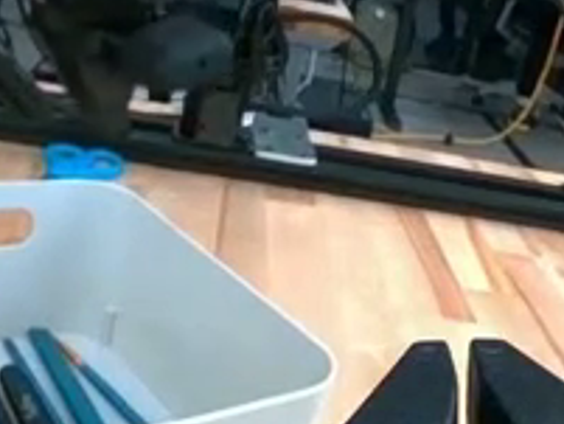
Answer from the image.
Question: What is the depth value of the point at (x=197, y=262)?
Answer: Approximately 40.9 centimetres.

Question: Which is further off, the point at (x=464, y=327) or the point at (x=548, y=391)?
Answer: It's the point at (x=464, y=327).

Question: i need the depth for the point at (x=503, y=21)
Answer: Its depth is about 351.1 centimetres.

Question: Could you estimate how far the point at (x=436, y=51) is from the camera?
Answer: Roughly 359.3 centimetres from the viewpoint.

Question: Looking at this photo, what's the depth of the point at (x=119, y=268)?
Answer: 44.4 centimetres or so.

